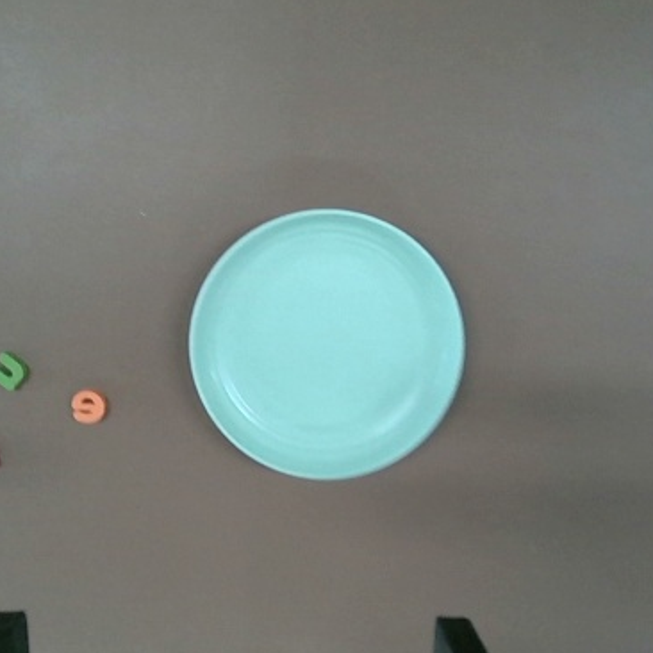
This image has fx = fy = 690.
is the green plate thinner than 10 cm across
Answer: no
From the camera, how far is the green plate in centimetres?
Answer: 52.1 cm
